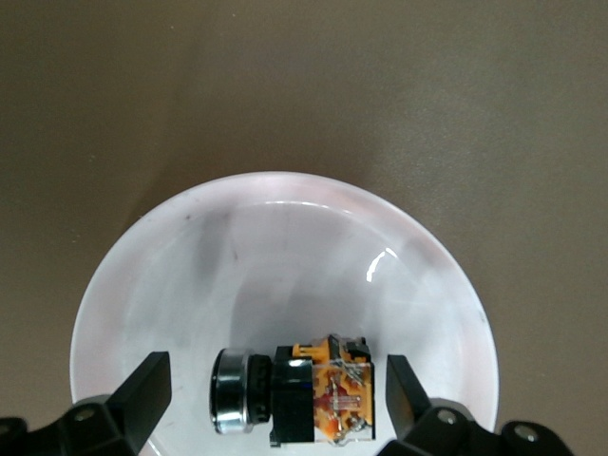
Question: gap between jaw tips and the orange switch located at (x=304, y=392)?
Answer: Something like 0.8 inches.

